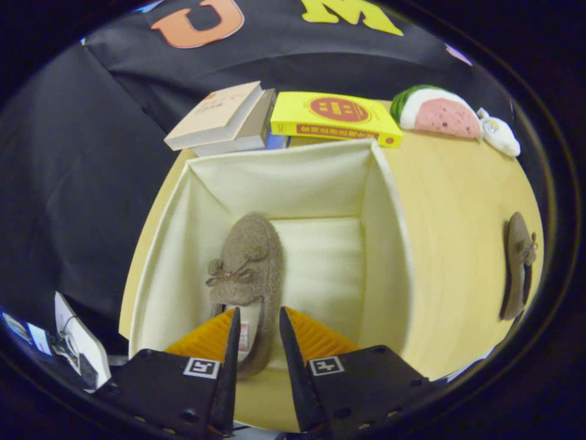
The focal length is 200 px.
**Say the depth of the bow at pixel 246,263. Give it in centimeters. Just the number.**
20

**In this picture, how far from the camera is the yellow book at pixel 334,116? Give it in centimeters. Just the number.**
34

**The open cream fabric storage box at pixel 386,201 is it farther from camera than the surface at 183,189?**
nope

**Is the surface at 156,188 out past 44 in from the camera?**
nope

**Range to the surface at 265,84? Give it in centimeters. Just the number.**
52

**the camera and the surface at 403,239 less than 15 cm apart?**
yep

